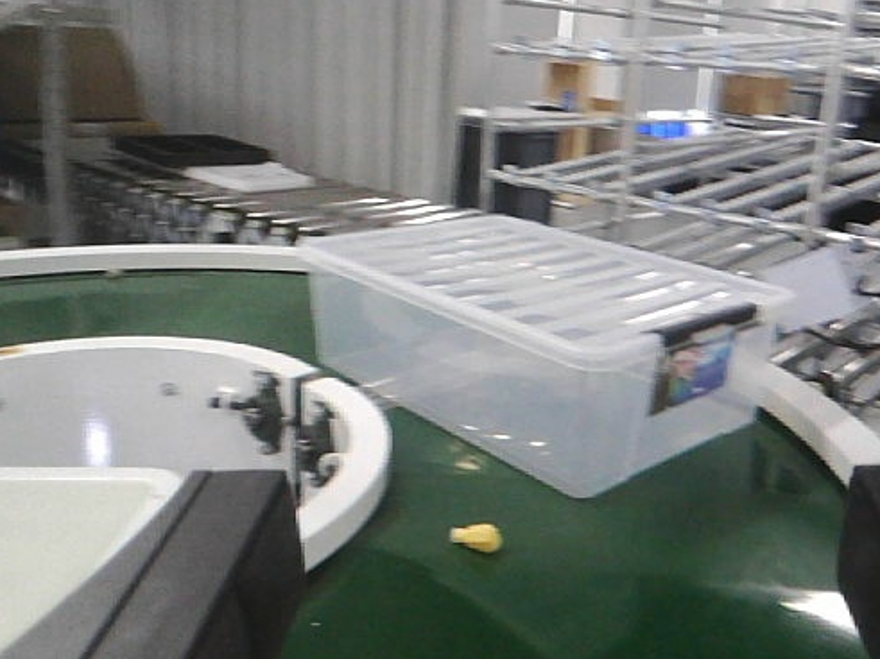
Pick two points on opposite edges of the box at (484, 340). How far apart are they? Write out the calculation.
True size ≈ 61.4 cm
Edge pixels: (312, 296), (753, 411)
Size in the image = √((753 - 312)² + (411 - 296)²) = 456 px
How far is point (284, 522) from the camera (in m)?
0.115
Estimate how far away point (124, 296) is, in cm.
151.0
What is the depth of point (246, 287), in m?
1.607
